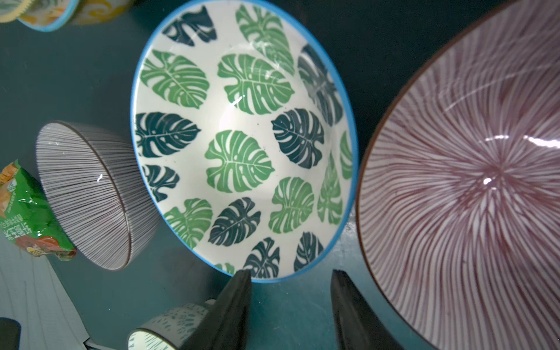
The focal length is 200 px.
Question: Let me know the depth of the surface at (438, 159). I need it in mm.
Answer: The depth is 91 mm.

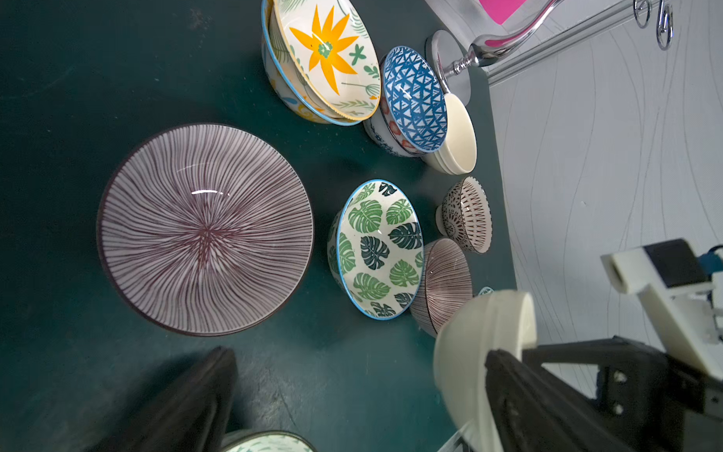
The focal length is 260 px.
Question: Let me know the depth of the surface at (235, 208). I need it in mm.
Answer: The depth is 191 mm.

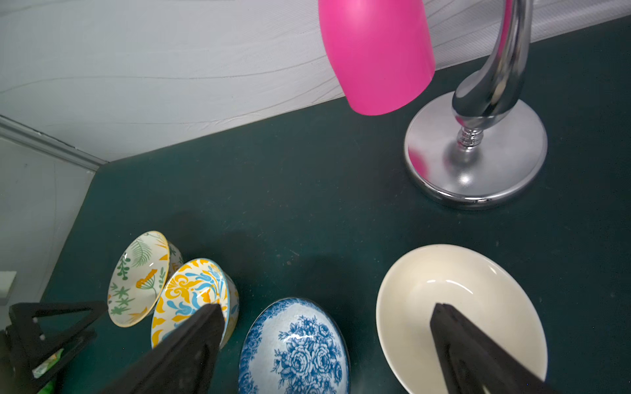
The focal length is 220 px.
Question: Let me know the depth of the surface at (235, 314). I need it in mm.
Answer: The depth is 264 mm.

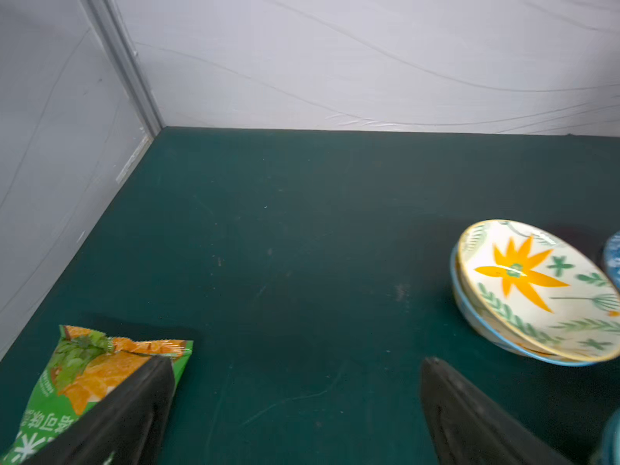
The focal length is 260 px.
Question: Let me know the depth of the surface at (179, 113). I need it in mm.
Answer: The depth is 474 mm.

